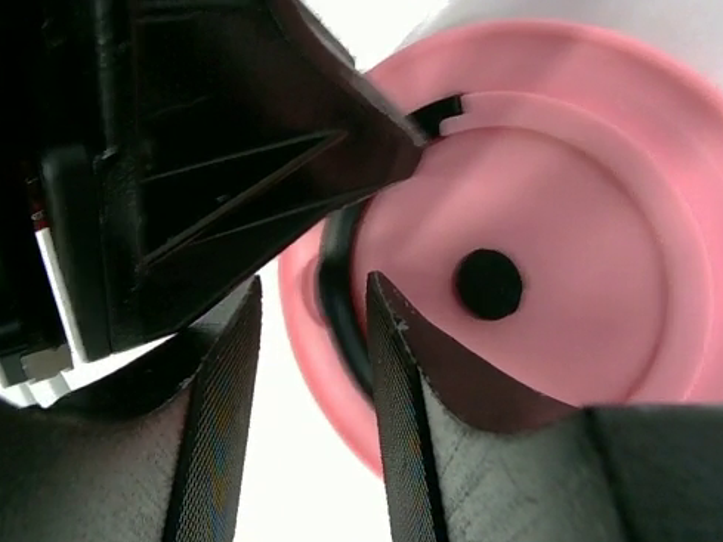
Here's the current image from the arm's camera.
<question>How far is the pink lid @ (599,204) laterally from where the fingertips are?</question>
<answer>Right 6.5 cm.</answer>
